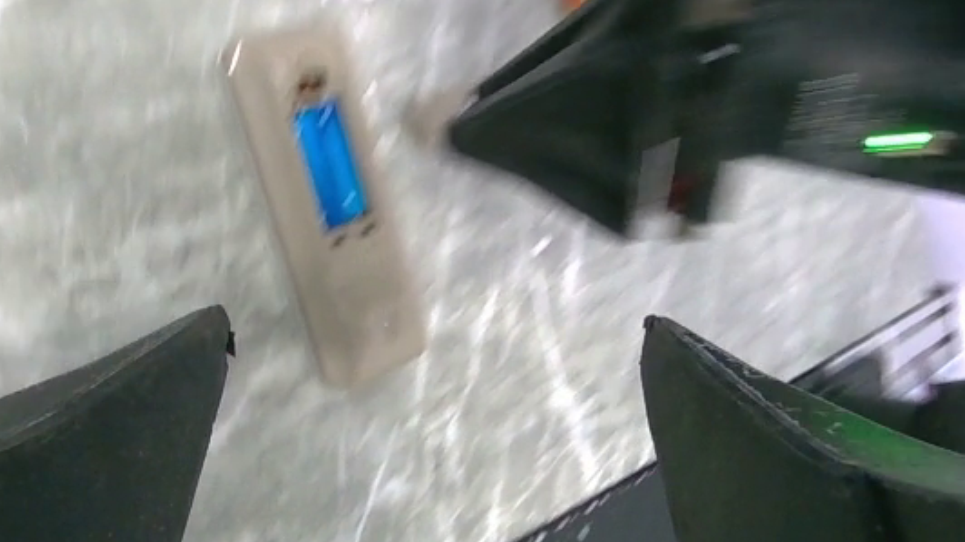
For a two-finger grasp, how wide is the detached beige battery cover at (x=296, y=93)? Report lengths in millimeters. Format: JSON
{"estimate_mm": 44}
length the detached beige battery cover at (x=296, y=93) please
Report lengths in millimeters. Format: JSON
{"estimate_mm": 131}
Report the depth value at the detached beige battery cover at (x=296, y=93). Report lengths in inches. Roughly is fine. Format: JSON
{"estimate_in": 10}
